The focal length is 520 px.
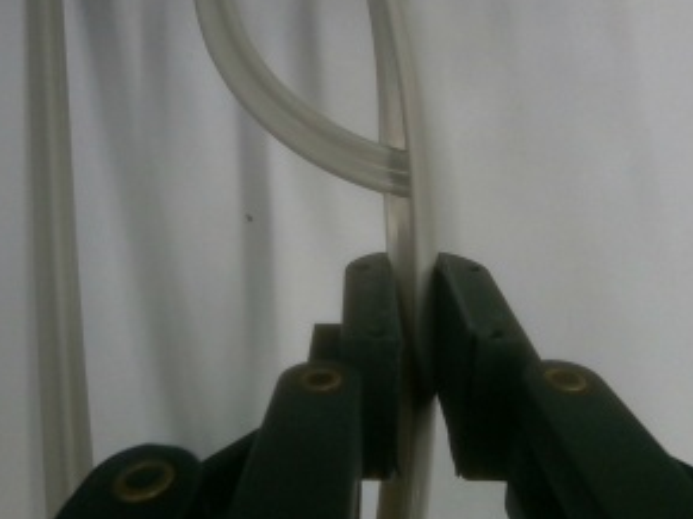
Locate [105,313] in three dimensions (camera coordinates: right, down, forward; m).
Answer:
(-0.073, 0.016, 0.159)

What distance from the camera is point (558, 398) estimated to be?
63mm

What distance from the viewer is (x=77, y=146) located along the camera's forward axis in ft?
0.544

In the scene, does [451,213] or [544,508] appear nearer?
[544,508]

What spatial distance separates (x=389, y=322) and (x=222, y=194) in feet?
0.373

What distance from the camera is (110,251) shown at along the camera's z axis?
16.3 centimetres

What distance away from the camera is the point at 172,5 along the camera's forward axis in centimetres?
18.1

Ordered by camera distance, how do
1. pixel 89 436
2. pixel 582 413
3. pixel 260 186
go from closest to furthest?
pixel 582 413 < pixel 89 436 < pixel 260 186

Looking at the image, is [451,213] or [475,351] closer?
[475,351]

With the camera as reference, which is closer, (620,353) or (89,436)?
(89,436)

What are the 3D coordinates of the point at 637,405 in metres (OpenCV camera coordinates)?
(0.113, 0.057, 0.197)

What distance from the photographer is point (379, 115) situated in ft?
0.622

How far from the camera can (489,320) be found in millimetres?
76

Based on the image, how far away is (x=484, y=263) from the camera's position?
0.632 feet

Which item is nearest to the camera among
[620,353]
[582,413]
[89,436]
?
[582,413]

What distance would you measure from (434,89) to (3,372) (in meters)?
0.174

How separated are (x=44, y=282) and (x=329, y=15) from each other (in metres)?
0.136

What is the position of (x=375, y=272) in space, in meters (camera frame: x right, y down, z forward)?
(0.005, 0.002, 0.093)

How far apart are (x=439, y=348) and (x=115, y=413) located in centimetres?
11.1

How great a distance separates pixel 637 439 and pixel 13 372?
159mm

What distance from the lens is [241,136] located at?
0.589ft

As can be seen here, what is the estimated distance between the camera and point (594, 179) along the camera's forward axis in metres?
0.213

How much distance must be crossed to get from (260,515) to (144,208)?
138mm
